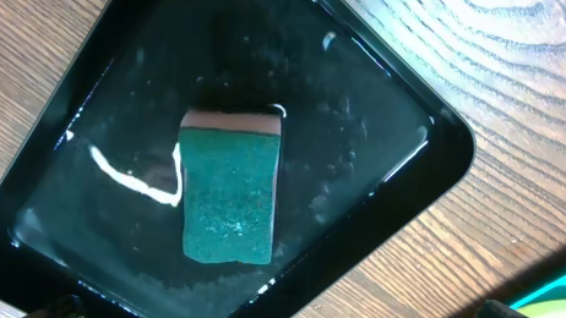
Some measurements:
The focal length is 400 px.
point (107, 96) depth value - 23 cm.
foreground pick, point (379, 9) vs point (327, 177) - Point (379, 9).
distance camera to point (308, 59) - 22 cm.
camera depth of point (22, 170) - 24 cm.
point (368, 9) distance from lens - 21 cm.
